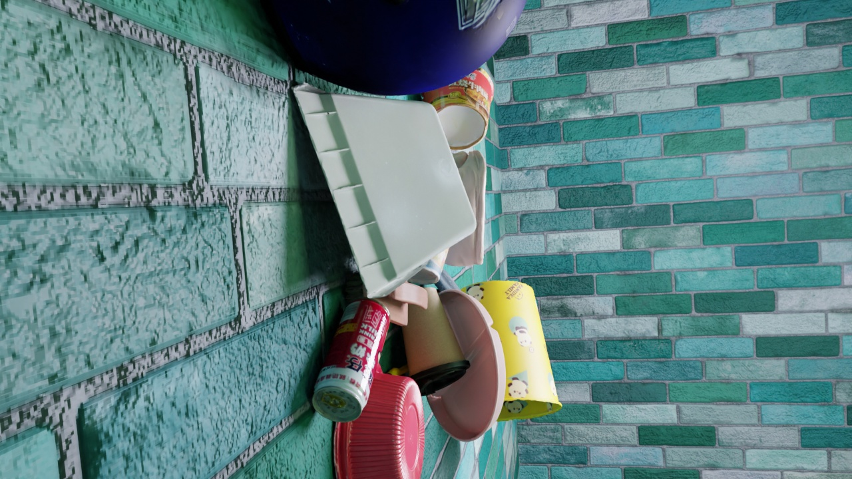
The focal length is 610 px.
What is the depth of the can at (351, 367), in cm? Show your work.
Edges: (374, 301), (331, 420)
Actual size across the view ≈ 13.2 cm
Size in pixels = √((374 − 331)² + (420 − 301)²) = 127 px
Depth = focal length × actual size / size in pixels = 610 × 13.2 / 127 = 63.4 cm
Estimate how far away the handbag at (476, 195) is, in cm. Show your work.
Edges: (473, 150), (464, 266)
Actual size across the view ≈ 21.4 cm
Size in pixels = √((473 − 464)² + (266 − 150)²) = 116 px
Depth = focal length × actual size / size in pixels = 610 × 21.4 / 116 = 112.5 cm
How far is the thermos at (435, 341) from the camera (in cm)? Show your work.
Edges: (410, 305), (446, 386)
Actual size across the view ≈ 12.9 cm
Size in pixels = √((446 − 410)² + (386 − 305)²) = 89 px
Depth = focal length × actual size / size in pixels = 610 × 12.9 / 89 = 88.4 cm
